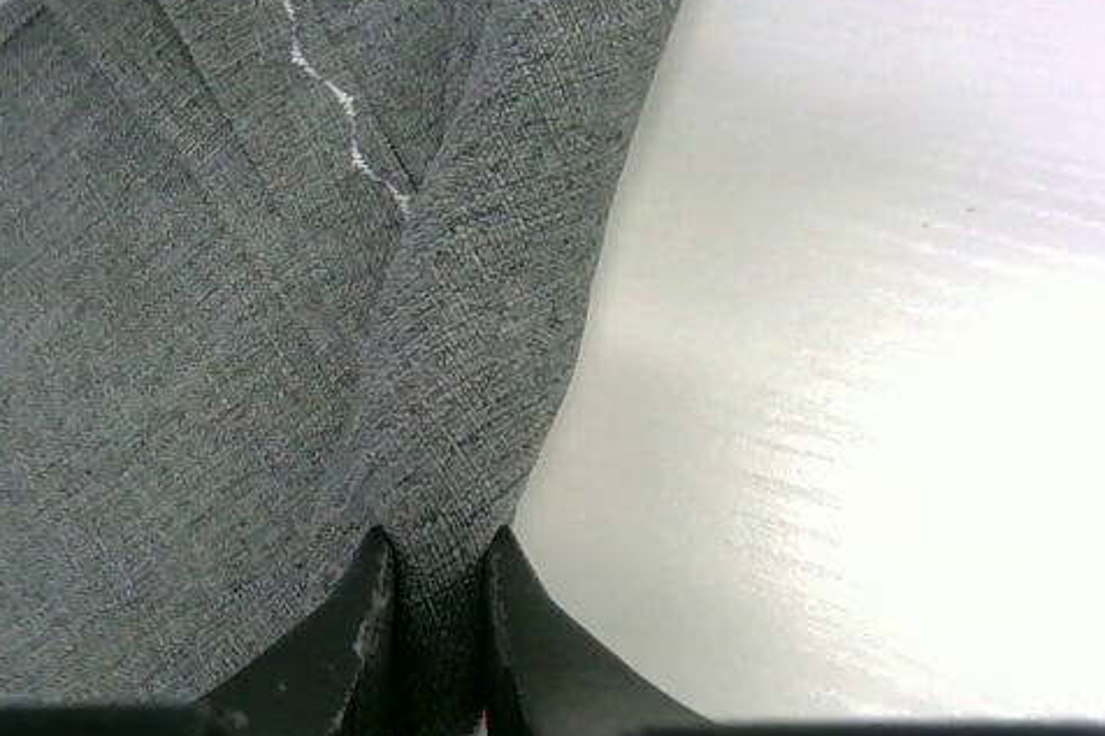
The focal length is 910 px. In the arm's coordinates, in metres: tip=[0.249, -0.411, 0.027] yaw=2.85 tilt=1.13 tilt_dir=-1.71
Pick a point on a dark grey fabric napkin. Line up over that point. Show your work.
Dark grey fabric napkin: pixel (165, 270)
Spot straight below the gripper: (439, 549)
Error right in the picture ≈ -0.066 m
Error up in the picture ≈ 0.064 m
Picture right, in the arm's axes = (cos(yaw), sin(yaw)) = (cos(2.85), sin(2.85)) = (-0.958, 0.287)
Picture up, in the arm's axes = (-sin(yaw), cos(yaw)) = (-0.287, -0.958)
Move = error right × picture right + error up × picture up = -0.066 × (-0.958, 0.287) + 0.064 × (-0.287, -0.958) = (0.045, -0.080) m
New position = tip + move = (0.249, -0.411) + (0.045, -0.080) = (0.294, -0.491) m
Distance to move = √(0.045² + (-0.080)²) = 0.092 m
Lined up already (within 0.02 m)? 0.092 ≥ 0.02, so no
